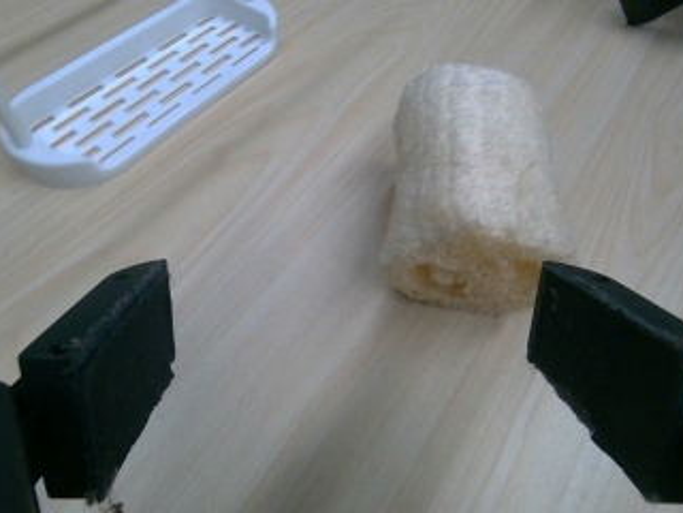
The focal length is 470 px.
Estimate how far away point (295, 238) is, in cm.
20.5
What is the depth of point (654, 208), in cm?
22.0
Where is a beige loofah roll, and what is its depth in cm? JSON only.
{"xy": [477, 229], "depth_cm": 13.7}
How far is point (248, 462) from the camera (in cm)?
15.6
